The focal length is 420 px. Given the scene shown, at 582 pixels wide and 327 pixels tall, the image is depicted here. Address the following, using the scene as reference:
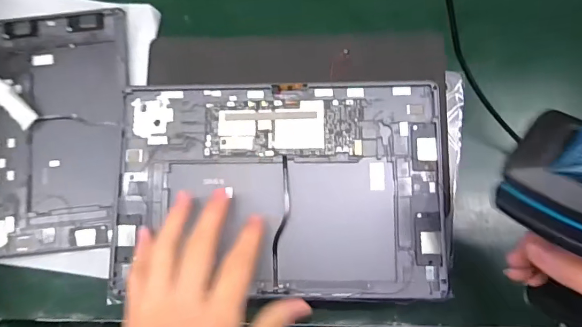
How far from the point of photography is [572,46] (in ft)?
2.031

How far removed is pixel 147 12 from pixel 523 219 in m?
0.413

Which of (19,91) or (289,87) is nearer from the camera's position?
(289,87)

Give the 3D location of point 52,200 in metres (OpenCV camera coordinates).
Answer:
(-0.241, 0.038, 0.427)

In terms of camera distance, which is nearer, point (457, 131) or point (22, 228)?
point (457, 131)

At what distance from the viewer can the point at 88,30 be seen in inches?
18.32

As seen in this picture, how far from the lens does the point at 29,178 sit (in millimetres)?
433

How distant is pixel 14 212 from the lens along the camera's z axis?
1.389 feet

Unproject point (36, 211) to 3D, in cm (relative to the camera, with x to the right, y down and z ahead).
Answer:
(-25.5, 4.8, 42.4)

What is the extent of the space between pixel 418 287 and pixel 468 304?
0.412ft

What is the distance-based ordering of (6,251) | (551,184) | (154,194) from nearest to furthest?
(551,184), (154,194), (6,251)

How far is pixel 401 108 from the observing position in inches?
13.37

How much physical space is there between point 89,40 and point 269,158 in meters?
0.269

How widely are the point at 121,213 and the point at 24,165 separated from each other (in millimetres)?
177

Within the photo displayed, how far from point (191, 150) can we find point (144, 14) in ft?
0.678

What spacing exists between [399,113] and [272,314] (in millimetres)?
182

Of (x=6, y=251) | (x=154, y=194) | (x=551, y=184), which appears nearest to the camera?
(x=551, y=184)

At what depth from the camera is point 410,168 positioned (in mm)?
332

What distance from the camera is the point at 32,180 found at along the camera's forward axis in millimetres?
432

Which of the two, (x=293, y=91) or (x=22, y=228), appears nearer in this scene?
(x=293, y=91)

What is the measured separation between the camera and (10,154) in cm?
44.1

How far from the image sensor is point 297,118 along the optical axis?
34.0 centimetres

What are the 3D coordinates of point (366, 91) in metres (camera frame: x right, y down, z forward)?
(0.061, -0.058, 0.345)
